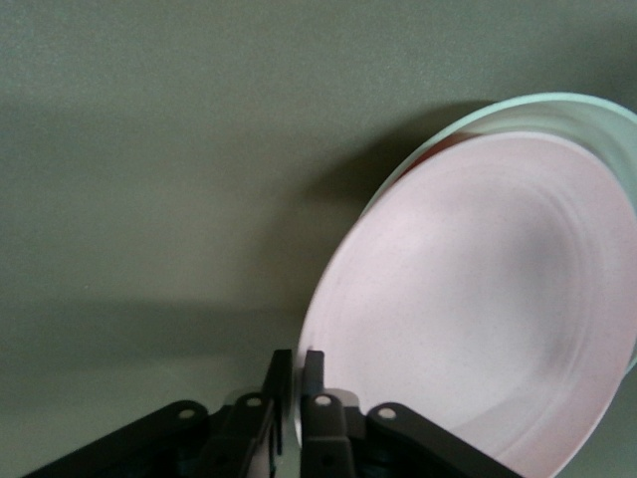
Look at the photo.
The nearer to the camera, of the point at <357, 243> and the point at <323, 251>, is the point at <357, 243>.
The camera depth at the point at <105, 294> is 6.6 inches.
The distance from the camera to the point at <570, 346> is 7.8 inches.
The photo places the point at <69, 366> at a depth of 6.9 inches.
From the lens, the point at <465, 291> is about 7.0 inches away.
